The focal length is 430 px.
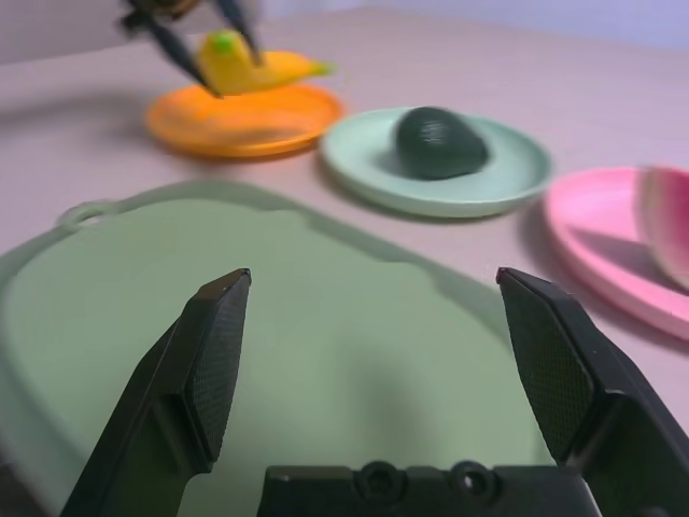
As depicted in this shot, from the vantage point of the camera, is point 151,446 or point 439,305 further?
point 439,305

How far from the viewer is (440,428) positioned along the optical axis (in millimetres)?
178

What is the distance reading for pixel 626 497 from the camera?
0.07 metres

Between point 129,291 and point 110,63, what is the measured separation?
50.2 centimetres

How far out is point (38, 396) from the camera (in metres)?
0.18

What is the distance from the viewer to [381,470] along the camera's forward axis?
6.1 cm

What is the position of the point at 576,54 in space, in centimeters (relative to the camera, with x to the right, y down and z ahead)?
(39.3, -33.6, 69.2)

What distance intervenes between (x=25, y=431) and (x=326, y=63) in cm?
58.2

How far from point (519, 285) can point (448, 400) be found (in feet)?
0.31

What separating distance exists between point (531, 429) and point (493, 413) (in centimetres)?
1.6

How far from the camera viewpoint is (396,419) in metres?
0.18

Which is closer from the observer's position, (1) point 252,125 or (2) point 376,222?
(2) point 376,222

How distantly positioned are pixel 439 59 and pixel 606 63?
10.28 inches

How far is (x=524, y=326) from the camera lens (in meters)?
0.11

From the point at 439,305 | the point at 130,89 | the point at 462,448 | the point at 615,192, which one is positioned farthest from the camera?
the point at 130,89

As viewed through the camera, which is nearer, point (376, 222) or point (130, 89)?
point (376, 222)

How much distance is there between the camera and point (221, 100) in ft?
1.47

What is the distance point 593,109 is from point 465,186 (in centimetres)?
27.7

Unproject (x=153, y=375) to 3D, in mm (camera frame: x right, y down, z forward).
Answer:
(-36, 23, 82)

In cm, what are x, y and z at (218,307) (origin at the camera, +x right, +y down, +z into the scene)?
(-2.9, 1.2, 10.3)

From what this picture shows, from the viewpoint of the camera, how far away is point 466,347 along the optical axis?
0.699 feet

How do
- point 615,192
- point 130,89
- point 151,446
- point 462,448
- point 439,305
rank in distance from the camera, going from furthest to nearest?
point 130,89 → point 615,192 → point 439,305 → point 462,448 → point 151,446

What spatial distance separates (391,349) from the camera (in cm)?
21.1
